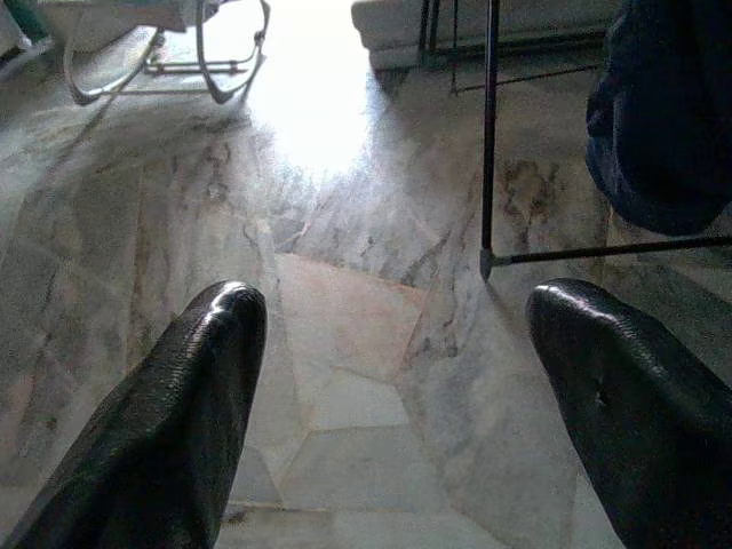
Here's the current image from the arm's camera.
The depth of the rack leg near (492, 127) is 749 millimeters.
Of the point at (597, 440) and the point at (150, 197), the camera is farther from the point at (150, 197).
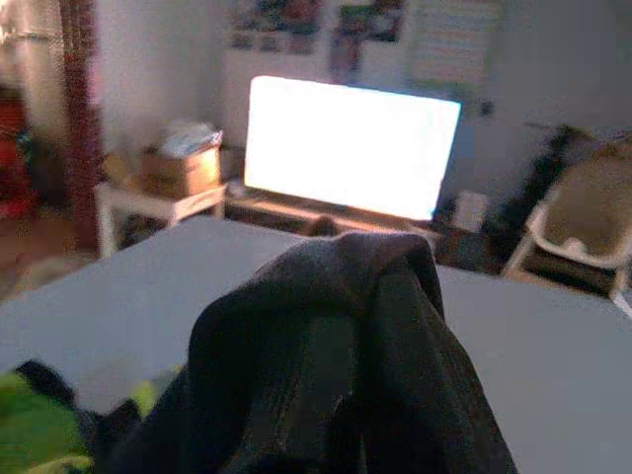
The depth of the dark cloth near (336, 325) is 66 millimeters.
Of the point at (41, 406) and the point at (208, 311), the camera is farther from the point at (41, 406).
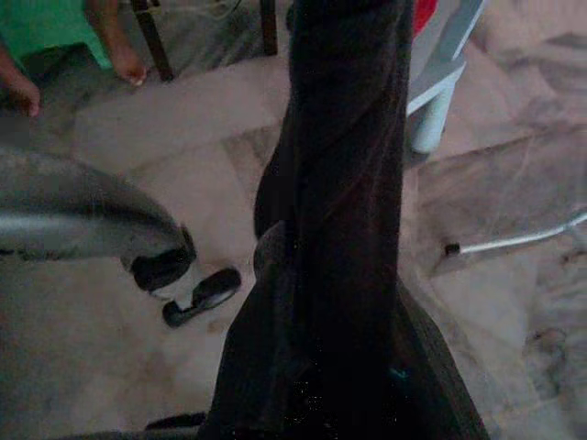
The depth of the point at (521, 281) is 874 millimeters.
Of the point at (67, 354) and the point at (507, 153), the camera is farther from the point at (507, 153).
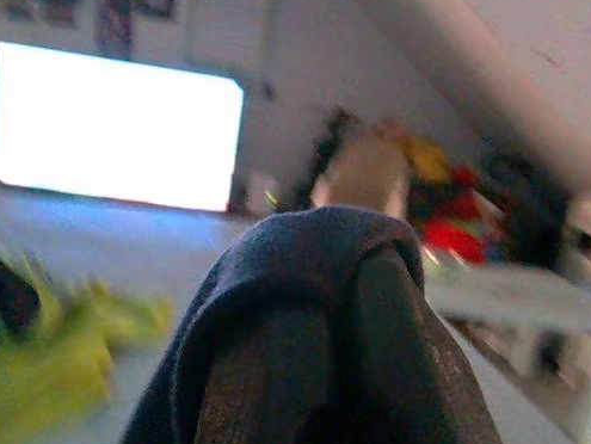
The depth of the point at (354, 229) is 81 millimeters.
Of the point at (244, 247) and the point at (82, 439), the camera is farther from the point at (82, 439).
